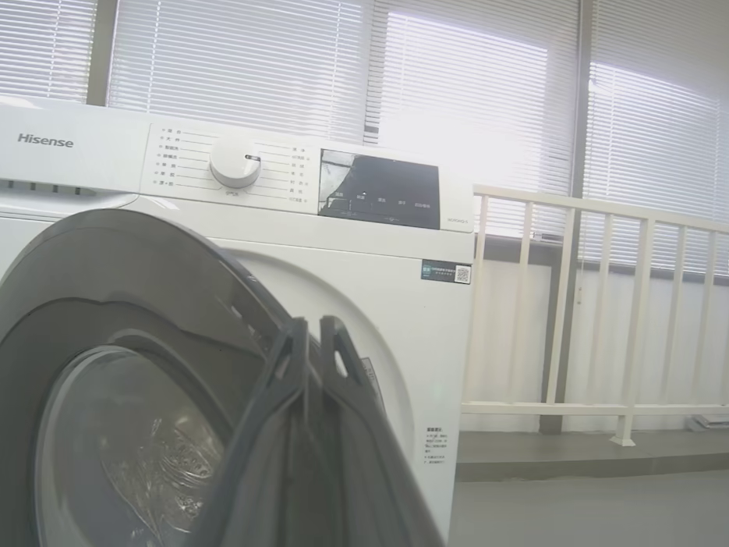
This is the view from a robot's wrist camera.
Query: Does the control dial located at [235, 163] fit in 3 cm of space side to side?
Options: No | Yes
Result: No
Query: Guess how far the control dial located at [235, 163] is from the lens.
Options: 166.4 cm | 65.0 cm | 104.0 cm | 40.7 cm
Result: 40.7 cm
